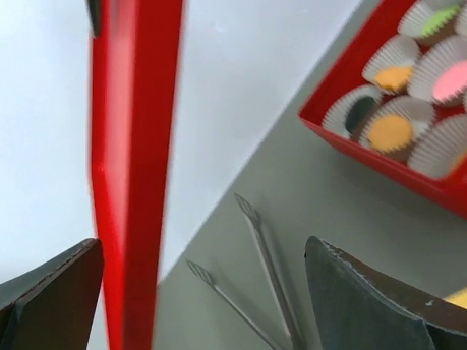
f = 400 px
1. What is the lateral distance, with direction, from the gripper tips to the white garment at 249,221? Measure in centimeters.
white garment not visible
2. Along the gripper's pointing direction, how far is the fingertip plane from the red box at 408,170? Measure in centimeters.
12.5 cm
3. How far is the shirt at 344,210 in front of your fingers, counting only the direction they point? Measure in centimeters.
not in frame
